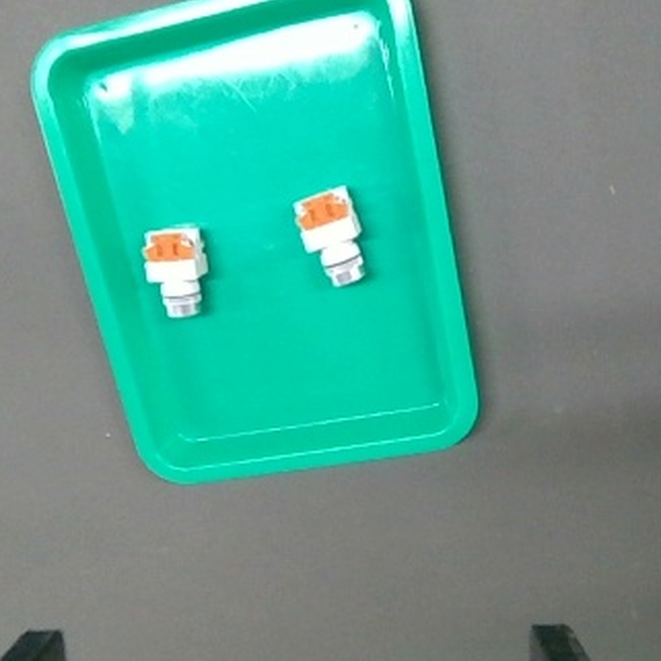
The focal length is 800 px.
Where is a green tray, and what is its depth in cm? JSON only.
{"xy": [211, 112], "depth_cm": 55.7}
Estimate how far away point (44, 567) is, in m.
0.696
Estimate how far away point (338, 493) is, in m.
0.635
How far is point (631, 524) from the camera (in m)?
0.609
